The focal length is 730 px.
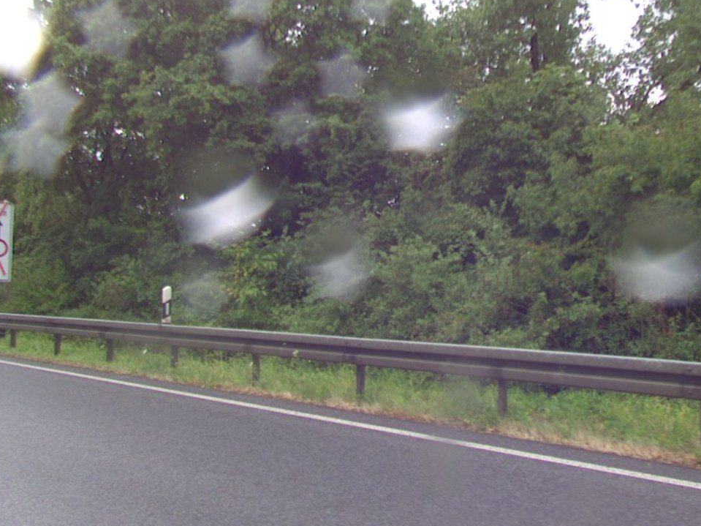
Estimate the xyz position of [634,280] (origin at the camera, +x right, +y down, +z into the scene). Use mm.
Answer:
(3437, 208, 8632)

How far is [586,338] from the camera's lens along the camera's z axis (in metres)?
8.52

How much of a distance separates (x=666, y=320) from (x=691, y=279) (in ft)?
2.73

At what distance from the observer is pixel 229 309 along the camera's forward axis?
14.1m

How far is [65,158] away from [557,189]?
591 inches

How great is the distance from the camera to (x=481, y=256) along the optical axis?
9.62 metres

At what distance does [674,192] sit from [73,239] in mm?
18472

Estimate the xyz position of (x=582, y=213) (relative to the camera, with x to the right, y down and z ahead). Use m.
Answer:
(3.08, -0.64, 9.46)

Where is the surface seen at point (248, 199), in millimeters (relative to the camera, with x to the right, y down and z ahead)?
(-2136, -1311, 15625)

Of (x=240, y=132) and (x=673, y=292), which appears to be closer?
(x=673, y=292)

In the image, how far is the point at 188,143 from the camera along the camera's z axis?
16411mm

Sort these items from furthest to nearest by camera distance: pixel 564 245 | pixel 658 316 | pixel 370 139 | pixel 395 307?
pixel 370 139 > pixel 395 307 > pixel 564 245 > pixel 658 316

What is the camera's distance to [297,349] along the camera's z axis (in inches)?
445

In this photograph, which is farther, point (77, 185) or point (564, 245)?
point (77, 185)

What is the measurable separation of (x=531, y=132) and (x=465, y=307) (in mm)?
3361

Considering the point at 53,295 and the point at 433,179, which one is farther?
the point at 53,295

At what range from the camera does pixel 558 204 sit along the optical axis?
943 cm

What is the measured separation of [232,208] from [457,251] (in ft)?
21.1

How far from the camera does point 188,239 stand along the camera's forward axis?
53.6 feet

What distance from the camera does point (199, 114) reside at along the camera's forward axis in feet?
47.6

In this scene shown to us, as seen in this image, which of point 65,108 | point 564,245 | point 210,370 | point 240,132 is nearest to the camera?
point 564,245

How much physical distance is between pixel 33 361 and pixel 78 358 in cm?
74

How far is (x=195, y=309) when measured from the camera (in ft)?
46.7
